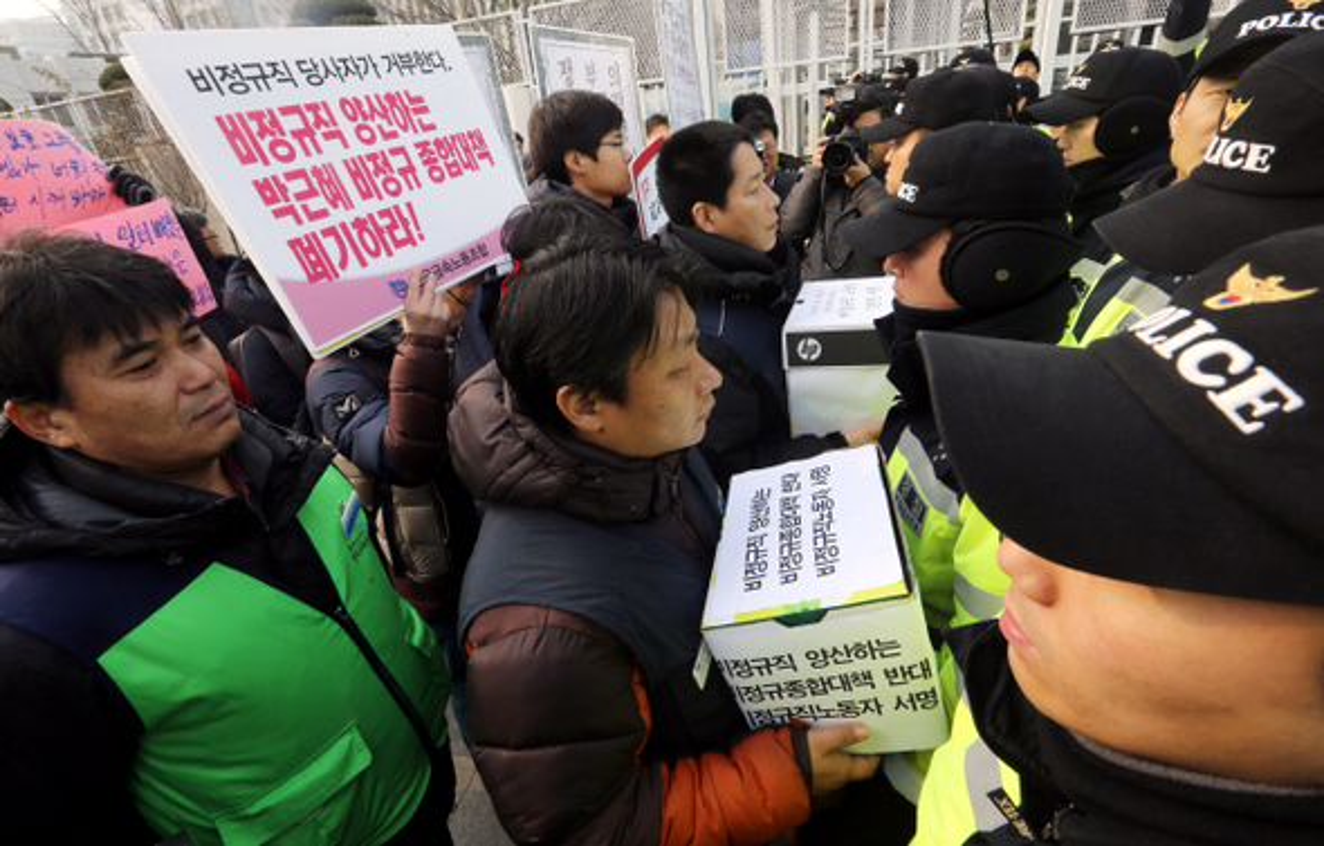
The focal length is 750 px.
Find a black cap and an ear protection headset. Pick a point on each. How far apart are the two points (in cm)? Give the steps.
Black cap: at (968, 187), depth ≈ 97.0 cm
Ear protection headset: at (1006, 263), depth ≈ 92.8 cm
Difference across the image ≈ 11.1 cm
Depth difference = 97.0 - 92.8 = 4.2 cm
Distance = sqrt(difference across the image^2 + depth difference^2) = sqrt(11.1^2 + 4.2^2) = 11.9 cm
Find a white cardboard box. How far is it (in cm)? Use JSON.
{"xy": [822, 604], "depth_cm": 71.7}
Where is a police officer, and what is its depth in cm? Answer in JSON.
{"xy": [961, 286], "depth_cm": 95.1}
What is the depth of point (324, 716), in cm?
85.0
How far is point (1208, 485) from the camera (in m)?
0.418
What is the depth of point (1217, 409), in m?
0.419
